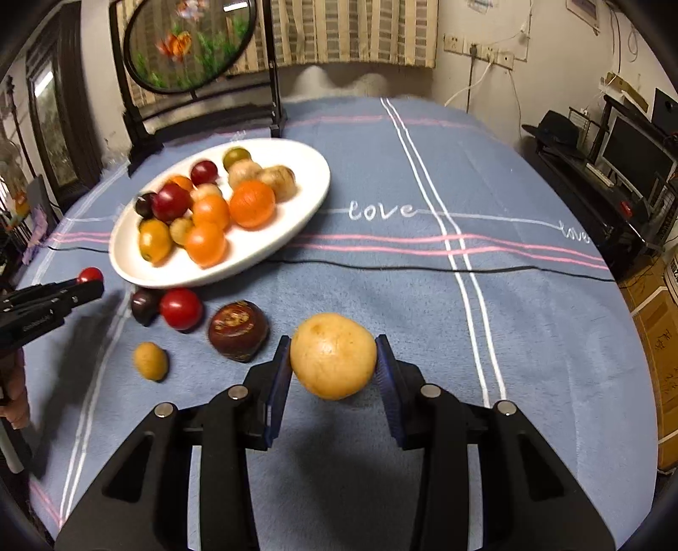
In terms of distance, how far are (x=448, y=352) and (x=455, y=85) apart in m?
1.157

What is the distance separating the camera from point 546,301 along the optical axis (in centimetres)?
16.4

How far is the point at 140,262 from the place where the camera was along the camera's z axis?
213 millimetres

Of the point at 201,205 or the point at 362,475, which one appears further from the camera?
the point at 201,205

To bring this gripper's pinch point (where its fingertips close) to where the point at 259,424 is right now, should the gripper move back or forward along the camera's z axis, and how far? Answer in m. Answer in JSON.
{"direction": "back", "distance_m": 0.064}

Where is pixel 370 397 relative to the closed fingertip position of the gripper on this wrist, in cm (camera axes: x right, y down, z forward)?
(1.9, 3.5, 1.2)

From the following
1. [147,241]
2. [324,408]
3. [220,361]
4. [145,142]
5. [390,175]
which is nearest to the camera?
[324,408]

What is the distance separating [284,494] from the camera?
0.104 metres

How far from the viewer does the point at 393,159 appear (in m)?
0.311

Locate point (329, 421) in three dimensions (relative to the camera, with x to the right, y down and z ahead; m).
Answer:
(-0.003, 0.083, 0.133)

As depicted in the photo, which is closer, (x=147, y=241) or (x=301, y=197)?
(x=147, y=241)

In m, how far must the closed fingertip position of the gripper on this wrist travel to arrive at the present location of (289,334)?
0.055

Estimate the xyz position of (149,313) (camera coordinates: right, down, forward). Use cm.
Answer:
(-15.3, 3.0, 17.4)

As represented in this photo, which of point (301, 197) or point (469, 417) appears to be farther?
point (301, 197)

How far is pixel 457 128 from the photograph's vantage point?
0.388 metres

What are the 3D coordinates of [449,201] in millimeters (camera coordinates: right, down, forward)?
(120, -79, 247)

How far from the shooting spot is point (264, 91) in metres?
0.887

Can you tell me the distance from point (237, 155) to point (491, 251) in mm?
303

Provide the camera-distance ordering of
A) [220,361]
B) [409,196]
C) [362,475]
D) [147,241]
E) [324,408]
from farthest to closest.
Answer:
[409,196] → [147,241] → [220,361] → [324,408] → [362,475]

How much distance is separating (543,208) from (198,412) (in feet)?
1.222

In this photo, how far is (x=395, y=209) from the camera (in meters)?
0.244

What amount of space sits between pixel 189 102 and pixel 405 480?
0.634 metres

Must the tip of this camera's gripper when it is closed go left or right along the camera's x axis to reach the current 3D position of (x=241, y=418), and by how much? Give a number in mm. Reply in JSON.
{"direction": "left", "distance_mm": 30}

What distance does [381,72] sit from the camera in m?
0.812

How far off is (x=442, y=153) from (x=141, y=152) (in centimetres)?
61.5

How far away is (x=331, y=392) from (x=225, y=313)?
9.7cm

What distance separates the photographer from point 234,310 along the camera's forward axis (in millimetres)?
165
